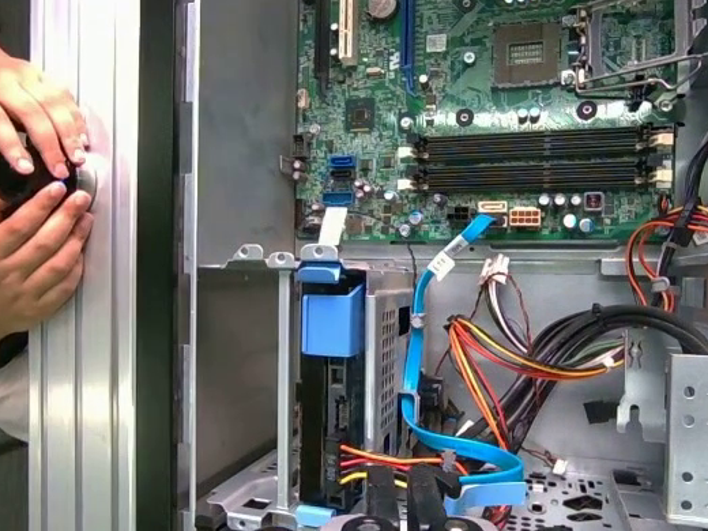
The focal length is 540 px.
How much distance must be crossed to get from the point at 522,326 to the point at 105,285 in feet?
1.13

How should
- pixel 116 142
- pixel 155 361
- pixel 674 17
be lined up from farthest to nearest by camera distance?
pixel 116 142 → pixel 674 17 → pixel 155 361

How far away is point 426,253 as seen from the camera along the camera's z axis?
1.222 feet

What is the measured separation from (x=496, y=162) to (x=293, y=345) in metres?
0.19

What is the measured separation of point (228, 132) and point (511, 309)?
0.21m

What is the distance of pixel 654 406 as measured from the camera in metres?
0.28

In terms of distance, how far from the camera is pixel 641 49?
32.3 cm

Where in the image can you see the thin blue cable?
(410, 358)

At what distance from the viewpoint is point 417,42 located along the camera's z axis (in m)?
0.37

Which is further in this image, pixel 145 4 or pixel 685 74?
pixel 685 74

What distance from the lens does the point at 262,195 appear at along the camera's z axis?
357 mm

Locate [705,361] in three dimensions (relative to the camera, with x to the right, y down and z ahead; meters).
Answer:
(0.124, 0.034, 0.183)

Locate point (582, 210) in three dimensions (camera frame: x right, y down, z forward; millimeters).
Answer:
(142, -34, 331)

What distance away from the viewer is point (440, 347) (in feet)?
1.20

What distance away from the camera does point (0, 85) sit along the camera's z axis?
42.2cm

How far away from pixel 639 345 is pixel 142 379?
253 mm

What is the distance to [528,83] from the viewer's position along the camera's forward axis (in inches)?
13.45

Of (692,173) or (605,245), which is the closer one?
(692,173)

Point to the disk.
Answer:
(331,323)
